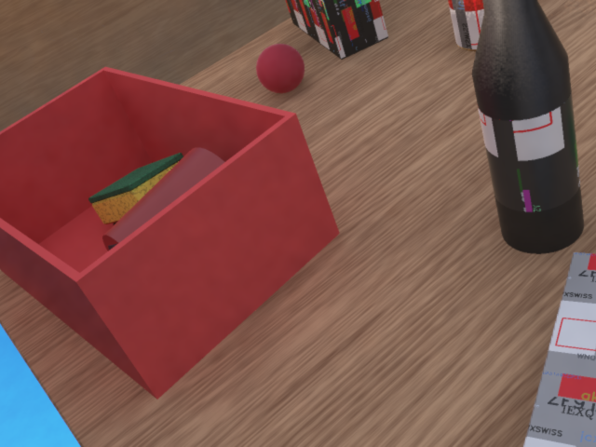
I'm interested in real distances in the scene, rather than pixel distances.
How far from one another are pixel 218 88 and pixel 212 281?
0.449m

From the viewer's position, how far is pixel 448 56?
789 mm

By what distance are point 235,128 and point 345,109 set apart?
0.196 m

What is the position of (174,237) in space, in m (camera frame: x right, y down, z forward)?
(-0.084, 0.009, 0.491)

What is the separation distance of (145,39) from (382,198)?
633 millimetres

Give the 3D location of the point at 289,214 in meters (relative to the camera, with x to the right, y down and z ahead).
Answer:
(-0.007, -0.007, 0.558)

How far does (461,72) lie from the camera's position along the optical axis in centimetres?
75.2

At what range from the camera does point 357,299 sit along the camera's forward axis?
1.753ft

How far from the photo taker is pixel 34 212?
2.399ft

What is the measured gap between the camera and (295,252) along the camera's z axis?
1.883 ft

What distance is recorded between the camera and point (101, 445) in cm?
50.2

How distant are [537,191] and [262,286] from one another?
21.9 centimetres

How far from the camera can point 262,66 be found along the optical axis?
813 mm

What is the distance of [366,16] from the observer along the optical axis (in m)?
0.850

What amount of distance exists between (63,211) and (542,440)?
1.816ft

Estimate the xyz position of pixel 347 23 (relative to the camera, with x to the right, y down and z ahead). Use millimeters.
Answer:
(59, -238, 847)

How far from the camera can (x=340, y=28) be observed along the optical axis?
84.6 cm
